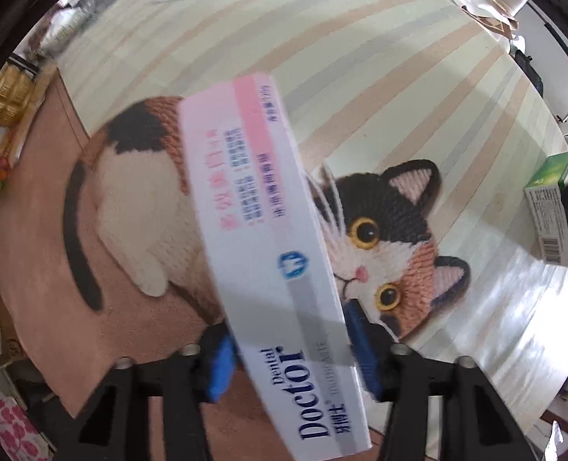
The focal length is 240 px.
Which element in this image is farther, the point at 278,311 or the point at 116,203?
the point at 116,203

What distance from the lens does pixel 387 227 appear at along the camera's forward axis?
127 mm

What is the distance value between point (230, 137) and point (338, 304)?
3.13 inches

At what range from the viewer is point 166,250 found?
0.134m

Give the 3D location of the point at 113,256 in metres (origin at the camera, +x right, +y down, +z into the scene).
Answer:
(-0.123, 0.017, 0.136)

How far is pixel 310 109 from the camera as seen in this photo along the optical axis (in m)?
0.130

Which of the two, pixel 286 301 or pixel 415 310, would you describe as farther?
pixel 415 310

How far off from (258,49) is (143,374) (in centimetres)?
19.8

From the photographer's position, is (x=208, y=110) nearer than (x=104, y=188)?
Yes

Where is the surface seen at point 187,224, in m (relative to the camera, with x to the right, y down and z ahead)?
(-0.058, -0.004, 0.133)

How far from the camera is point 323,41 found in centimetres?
13.0

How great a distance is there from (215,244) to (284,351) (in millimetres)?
51

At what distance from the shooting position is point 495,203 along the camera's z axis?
120 millimetres

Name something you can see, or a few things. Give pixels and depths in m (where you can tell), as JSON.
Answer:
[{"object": "cat-shaped mat", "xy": [389, 242], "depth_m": 0.126}, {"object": "striped tablecloth", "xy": [369, 77], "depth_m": 0.128}, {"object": "carton", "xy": [554, 211]}]

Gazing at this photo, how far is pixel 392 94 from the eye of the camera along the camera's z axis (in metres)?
0.127

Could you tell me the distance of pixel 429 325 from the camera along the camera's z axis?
123 mm

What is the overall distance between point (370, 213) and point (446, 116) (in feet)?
0.323

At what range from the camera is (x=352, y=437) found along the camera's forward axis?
0.277 feet
